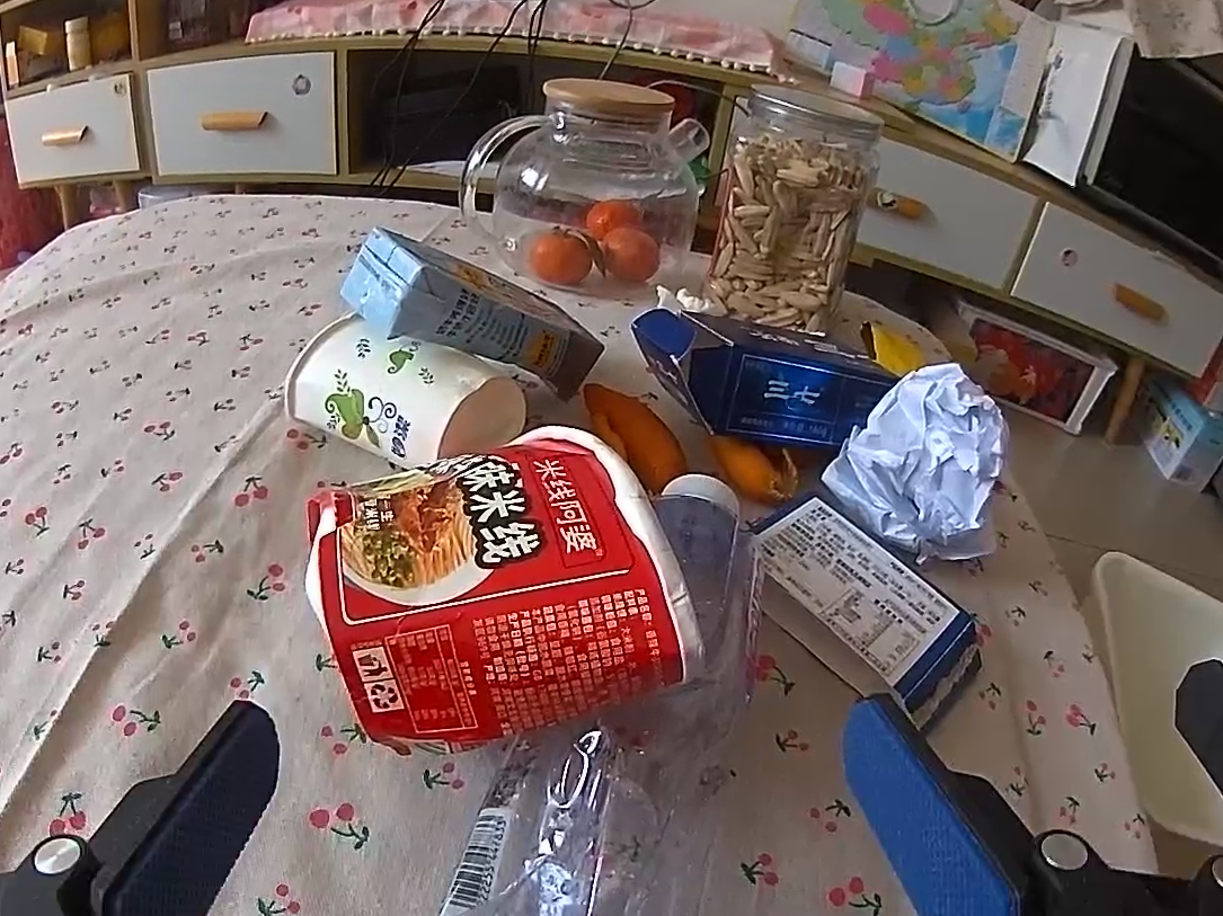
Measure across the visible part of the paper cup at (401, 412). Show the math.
Physical span: about 5.0 cm
Endpoints: (386, 458), (425, 342)
Apparent span = sqrt((425 - 386)^2 + (458 - 342)^2) = 122 px
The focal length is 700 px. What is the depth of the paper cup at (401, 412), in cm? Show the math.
Distance from the camera = focal length * physical span / apparent span = 700 * 5.0 / 122 = 28.7 cm
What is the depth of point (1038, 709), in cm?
24.1
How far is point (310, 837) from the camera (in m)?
0.182
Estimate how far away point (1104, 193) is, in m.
0.681
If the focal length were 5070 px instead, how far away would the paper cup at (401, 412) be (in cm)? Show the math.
Distance from the camera = focal length * physical span / apparent span = 5070 * 5.0 / 122 = 207.8 cm
